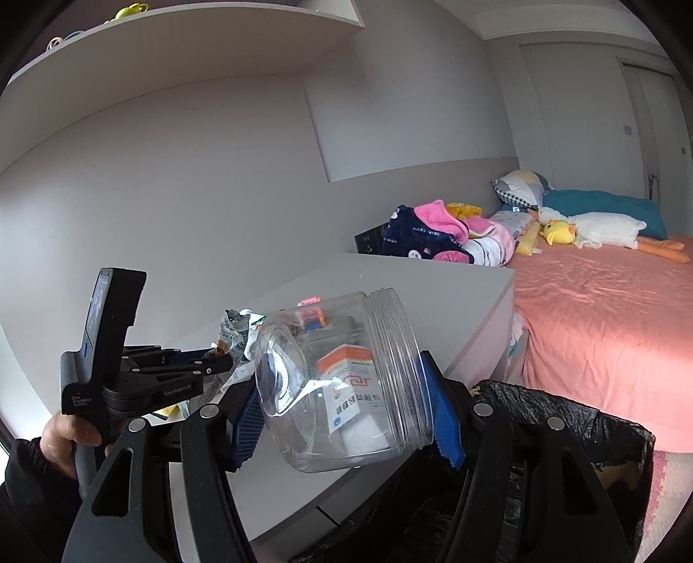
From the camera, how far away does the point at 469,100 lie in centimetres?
131.1

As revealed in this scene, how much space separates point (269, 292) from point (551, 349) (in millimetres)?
863

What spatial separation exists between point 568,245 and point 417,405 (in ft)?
5.02

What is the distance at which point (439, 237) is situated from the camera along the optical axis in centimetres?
69.8

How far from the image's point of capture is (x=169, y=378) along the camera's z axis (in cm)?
16.3

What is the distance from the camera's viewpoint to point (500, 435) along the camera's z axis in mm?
59

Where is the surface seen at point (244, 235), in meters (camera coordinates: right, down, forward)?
(-0.241, -0.132, 0.588)

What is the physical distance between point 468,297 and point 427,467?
10.43 inches

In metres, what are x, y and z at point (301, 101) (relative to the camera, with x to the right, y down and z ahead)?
(-0.128, -0.534, 0.602)

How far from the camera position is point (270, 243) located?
637 millimetres

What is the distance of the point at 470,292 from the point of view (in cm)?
41.0

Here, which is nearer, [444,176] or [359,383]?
[359,383]

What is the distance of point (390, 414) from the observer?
94mm

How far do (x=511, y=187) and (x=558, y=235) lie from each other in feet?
1.96

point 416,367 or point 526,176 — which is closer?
point 416,367

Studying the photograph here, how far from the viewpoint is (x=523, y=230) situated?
121.1 cm

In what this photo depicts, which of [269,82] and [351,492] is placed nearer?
[351,492]
